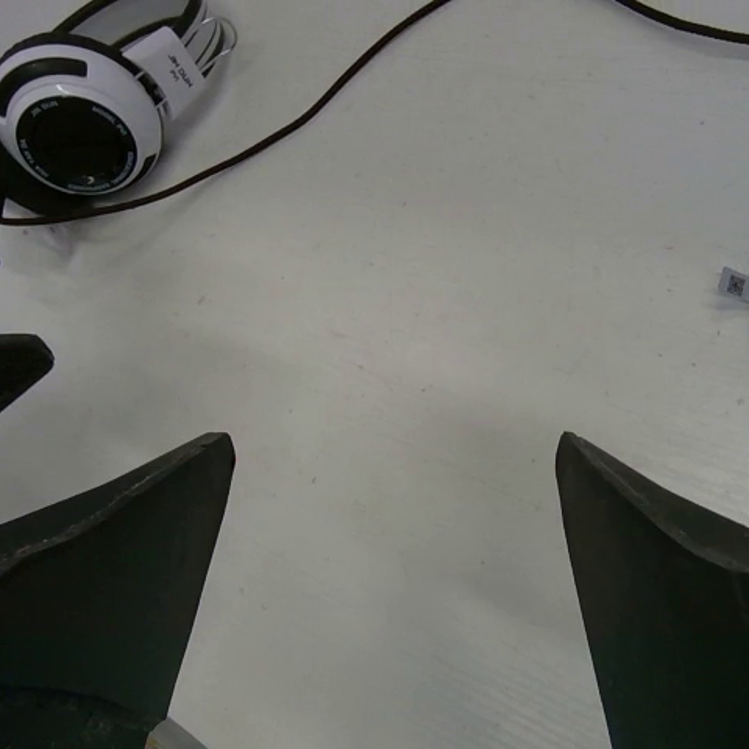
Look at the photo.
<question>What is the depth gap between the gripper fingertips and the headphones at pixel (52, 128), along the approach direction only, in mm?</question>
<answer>Approximately 267 mm.</answer>
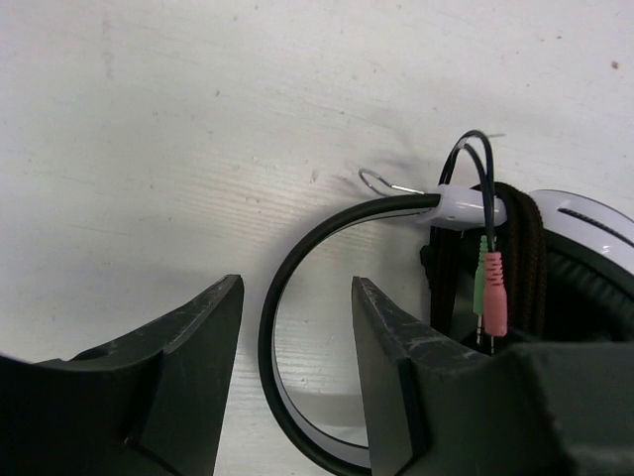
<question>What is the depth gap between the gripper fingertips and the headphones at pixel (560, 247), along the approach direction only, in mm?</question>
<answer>Approximately 28 mm.</answer>
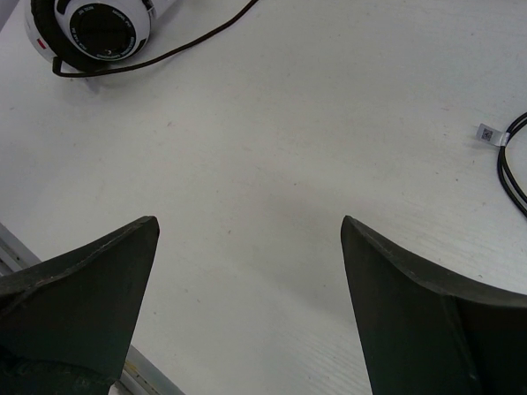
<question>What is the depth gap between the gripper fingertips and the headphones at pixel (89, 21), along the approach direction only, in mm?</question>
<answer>Approximately 282 mm.</answer>
